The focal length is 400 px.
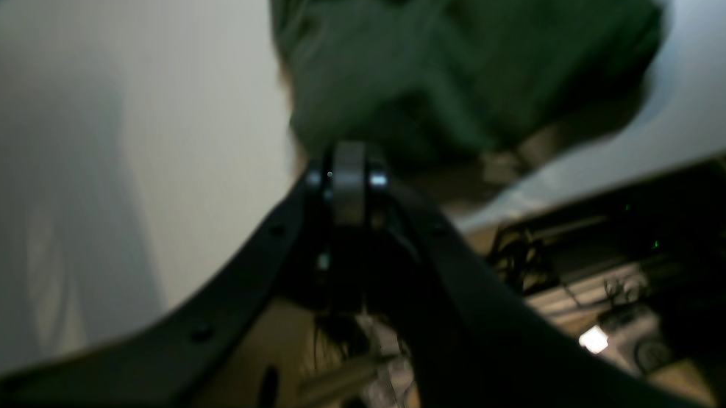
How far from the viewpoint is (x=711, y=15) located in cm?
21.3

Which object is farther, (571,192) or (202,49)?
(202,49)

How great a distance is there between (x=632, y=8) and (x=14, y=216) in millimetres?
571

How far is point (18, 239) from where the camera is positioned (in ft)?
1.366

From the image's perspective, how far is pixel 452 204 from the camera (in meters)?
0.244

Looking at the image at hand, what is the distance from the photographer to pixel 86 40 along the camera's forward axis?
1.481 feet

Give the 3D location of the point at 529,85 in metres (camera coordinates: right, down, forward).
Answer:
(0.088, -0.063, 0.212)

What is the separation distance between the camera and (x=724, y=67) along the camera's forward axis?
0.205m

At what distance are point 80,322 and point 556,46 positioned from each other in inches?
16.49

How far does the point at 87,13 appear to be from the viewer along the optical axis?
46.5 centimetres

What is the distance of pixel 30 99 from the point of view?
1.536ft

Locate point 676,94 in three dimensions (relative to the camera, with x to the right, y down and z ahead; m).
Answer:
(0.164, -0.058, 0.209)

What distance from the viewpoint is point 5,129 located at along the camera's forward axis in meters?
0.475

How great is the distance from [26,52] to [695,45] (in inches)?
27.02

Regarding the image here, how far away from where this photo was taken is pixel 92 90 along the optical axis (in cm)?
42.3

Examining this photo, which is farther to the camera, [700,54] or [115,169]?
[115,169]

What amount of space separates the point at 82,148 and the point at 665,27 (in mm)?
493

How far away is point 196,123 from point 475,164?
0.247 metres

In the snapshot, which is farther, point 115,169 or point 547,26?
point 115,169

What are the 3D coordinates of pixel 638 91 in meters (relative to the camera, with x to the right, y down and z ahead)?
(0.151, -0.062, 0.218)

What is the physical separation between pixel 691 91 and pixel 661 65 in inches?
0.82
